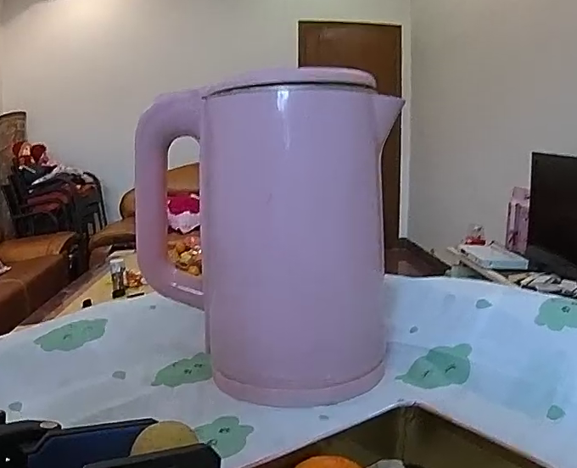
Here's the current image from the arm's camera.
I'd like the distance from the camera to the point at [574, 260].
approx. 1.81 m
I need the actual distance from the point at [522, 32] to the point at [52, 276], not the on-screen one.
approx. 2.92 m
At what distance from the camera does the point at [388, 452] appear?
approx. 0.25 m
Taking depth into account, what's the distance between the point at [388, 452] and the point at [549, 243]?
approx. 2.03 m
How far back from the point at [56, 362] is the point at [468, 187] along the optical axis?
approx. 2.75 m
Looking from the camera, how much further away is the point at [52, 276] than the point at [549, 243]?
approx. 0.90 m
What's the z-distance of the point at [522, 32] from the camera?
approx. 2.42 m
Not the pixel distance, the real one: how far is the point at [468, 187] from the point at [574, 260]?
approx. 1.39 m
